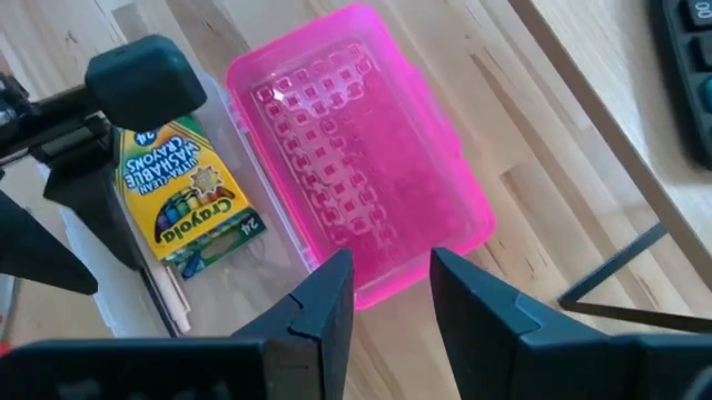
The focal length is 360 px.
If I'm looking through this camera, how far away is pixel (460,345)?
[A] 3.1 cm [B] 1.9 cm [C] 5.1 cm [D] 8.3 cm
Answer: D
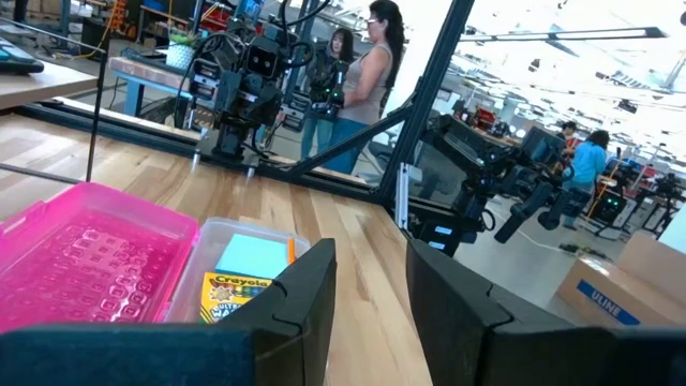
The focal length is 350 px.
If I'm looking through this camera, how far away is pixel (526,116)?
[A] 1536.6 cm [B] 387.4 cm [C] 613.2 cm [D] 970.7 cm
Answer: B
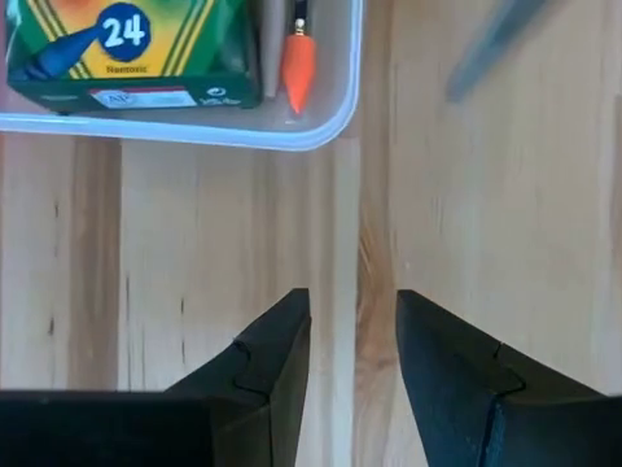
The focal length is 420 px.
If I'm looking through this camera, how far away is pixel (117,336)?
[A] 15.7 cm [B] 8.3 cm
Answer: A
